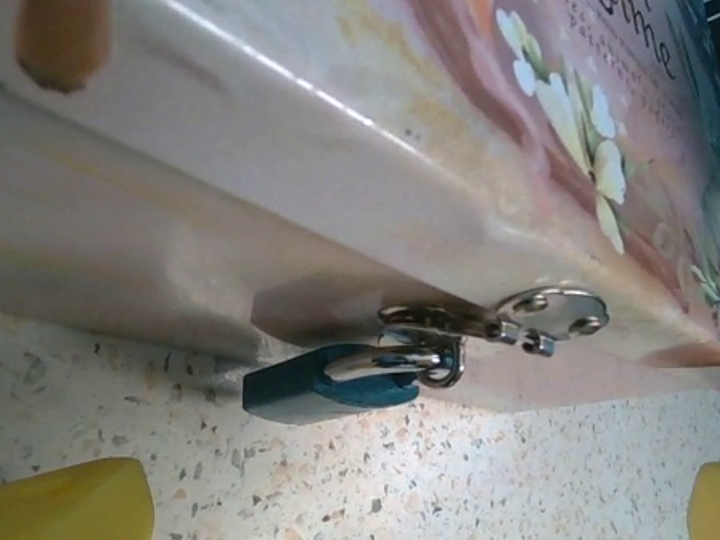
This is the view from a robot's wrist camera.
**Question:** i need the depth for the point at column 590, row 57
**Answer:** 0.100 m

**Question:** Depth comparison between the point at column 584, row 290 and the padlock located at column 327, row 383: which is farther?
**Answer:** The padlock located at column 327, row 383

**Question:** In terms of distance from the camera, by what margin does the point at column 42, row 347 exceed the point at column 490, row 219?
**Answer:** 0.047 m

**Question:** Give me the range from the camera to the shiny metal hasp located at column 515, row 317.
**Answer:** 0.085 m

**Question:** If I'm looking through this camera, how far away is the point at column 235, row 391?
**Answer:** 0.137 m

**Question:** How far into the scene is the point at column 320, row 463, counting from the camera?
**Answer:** 0.148 m

